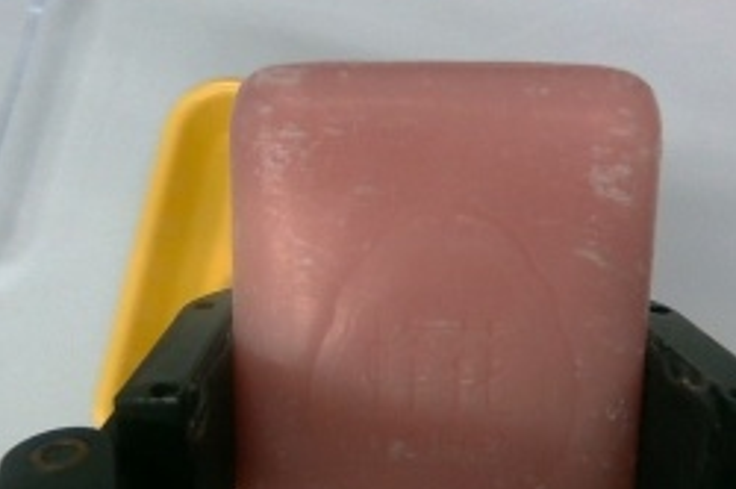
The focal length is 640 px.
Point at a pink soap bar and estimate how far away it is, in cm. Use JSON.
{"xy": [443, 184], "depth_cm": 6.6}
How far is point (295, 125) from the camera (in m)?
0.067
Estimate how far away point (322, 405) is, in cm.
7.0
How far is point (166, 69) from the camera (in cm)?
24.4
